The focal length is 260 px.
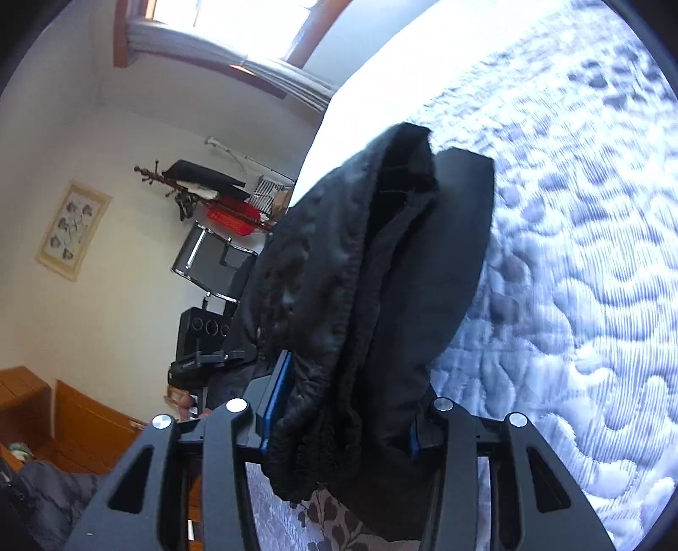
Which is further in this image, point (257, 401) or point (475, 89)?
point (475, 89)

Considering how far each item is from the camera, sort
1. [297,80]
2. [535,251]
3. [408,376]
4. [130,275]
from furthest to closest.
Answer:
1. [130,275]
2. [297,80]
3. [535,251]
4. [408,376]

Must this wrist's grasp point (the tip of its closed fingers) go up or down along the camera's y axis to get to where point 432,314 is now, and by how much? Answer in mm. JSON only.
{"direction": "up", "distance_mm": 27}

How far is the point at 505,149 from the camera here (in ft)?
0.518

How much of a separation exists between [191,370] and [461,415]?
30.0 centimetres

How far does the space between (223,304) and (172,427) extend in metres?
2.112

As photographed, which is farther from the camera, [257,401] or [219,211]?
[219,211]

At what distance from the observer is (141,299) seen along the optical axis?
1840 mm

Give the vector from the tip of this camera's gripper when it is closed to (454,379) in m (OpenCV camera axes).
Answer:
(0.065, 0.016, 0.004)

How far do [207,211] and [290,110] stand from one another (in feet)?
3.779

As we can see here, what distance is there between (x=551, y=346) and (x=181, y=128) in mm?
3039

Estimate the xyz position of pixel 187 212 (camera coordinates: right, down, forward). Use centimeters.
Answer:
(-134.2, -66.9, 195.7)

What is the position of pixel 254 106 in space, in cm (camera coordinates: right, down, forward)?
(-74.9, -160.8, 179.3)

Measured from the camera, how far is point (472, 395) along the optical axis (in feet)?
0.386

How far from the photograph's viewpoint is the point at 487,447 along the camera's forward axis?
0.064 m

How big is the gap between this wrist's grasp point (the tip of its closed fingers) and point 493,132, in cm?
23.4

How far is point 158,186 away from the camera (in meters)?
1.873

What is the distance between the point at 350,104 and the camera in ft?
2.625

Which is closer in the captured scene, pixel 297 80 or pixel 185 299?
pixel 297 80

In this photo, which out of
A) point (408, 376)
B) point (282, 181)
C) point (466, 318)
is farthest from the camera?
point (282, 181)

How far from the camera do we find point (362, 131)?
21.98 inches

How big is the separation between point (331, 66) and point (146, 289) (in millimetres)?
2348

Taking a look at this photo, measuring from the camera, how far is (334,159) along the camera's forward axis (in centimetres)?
66.0

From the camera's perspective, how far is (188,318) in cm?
31.6

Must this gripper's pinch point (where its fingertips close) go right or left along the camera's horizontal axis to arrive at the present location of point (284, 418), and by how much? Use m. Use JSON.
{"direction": "left", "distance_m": 0.020}

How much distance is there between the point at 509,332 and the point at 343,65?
1.958 meters

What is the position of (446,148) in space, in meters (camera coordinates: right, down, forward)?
(0.117, -0.152, 0.236)
